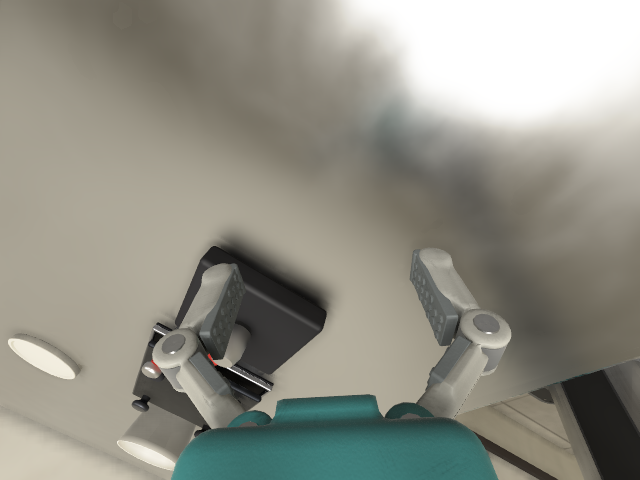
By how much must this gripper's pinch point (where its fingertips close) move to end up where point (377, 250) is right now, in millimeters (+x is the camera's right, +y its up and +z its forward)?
(33, 6, 58)

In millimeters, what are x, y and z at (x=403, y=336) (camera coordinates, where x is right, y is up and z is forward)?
(64, -73, 219)

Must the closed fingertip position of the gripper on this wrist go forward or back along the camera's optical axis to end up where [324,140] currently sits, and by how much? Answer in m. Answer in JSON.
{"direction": "forward", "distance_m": 0.025}

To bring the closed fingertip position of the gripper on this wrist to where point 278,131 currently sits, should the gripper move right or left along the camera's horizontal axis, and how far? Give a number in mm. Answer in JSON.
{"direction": "left", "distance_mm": 24}

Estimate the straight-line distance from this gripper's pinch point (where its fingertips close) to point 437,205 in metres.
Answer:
0.07

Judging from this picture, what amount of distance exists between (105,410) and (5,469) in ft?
1.57

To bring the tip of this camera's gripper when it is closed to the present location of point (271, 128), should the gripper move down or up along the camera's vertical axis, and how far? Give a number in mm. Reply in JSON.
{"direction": "up", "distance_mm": 70}

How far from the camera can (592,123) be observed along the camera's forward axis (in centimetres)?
11.5

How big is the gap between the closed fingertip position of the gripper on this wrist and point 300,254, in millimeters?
76

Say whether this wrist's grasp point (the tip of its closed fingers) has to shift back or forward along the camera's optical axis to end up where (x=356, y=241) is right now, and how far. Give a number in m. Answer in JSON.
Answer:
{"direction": "forward", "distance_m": 0.057}

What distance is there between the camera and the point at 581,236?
0.14 m

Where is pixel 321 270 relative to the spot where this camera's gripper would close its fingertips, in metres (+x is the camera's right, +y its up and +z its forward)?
(-0.001, -0.009, 0.079)

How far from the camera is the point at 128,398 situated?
1.553 ft

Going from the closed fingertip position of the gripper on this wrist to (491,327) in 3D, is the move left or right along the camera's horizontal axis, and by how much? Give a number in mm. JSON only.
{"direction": "right", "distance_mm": 45}

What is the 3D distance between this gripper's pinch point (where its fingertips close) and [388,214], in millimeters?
61

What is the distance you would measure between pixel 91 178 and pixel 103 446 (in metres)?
0.94

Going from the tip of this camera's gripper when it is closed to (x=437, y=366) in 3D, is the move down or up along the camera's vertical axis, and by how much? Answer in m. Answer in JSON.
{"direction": "down", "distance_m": 0.020}

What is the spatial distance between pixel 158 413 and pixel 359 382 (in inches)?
13.65

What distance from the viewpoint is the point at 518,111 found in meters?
0.12

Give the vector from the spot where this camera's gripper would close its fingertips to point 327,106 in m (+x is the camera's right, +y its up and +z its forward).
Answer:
(0.001, 0.075, 0.015)
